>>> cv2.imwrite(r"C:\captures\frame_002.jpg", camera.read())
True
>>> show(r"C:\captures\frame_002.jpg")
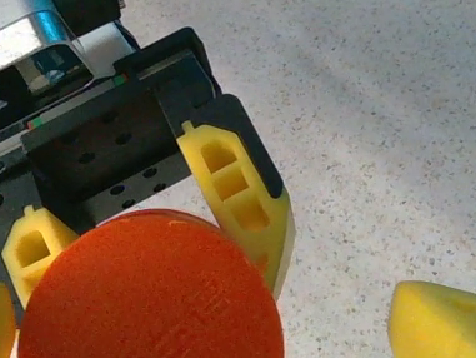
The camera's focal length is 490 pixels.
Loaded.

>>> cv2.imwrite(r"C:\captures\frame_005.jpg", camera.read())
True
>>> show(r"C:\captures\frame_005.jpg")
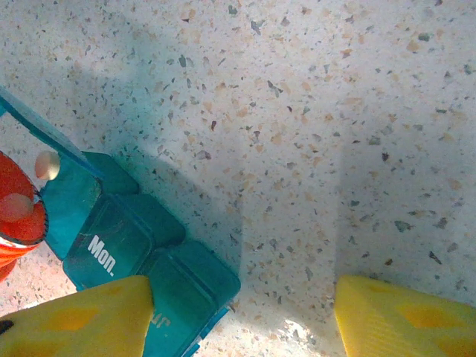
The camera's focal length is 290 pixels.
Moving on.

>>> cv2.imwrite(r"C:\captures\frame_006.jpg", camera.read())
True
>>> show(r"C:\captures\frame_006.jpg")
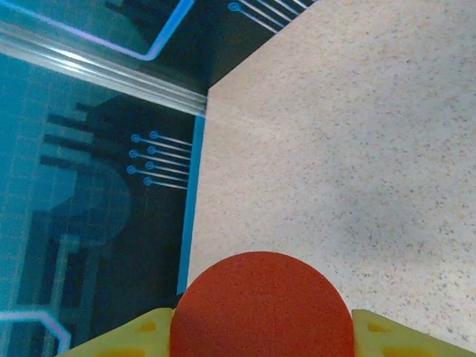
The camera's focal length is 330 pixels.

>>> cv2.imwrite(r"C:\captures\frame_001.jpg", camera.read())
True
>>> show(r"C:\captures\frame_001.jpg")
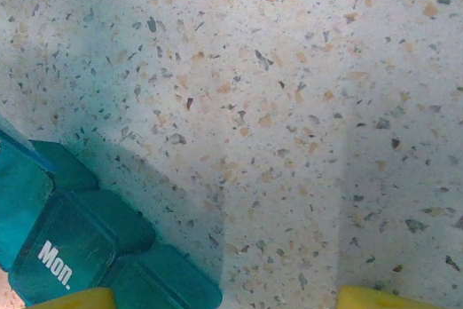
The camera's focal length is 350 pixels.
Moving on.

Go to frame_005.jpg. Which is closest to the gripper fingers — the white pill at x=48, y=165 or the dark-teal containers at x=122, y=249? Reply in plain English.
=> Among the white pill at x=48, y=165 and the dark-teal containers at x=122, y=249, the end effector's fingertips are closer to the dark-teal containers.
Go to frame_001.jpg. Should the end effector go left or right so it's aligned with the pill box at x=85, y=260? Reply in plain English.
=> The side of the gripper that the pill box at x=85, y=260 is on is the left.
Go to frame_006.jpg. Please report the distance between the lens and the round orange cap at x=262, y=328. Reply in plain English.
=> The round orange cap at x=262, y=328 is at a depth of 8.3 centimetres.
